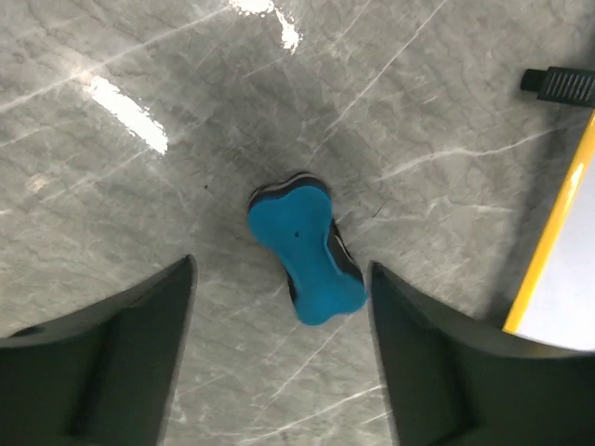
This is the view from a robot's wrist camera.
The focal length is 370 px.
To center the gripper on the blue eraser, go left or right? Answer: Right.
Depth of the blue eraser from the viewer, in centimeters? No need to be exact. Answer: 16 cm.
